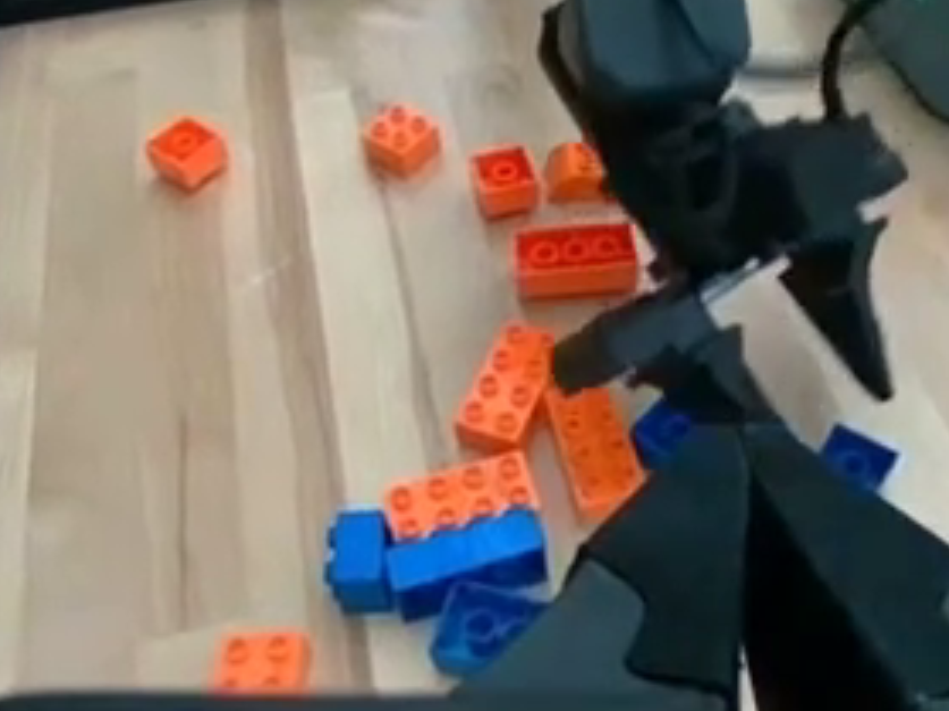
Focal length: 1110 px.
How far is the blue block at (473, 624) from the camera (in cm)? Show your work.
Actual span ~ 3.8 cm
Edge pixels: (435, 663), (505, 593)
Apparent span = sqrt((505 - 435)**2 + (663 - 593)**2) = 99 px
Distance = focal length * actual span / apparent span = 1110 * 3.8 / 99 = 42.6 cm
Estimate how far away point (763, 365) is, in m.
0.553
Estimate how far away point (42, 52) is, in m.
0.709
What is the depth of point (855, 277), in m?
0.475
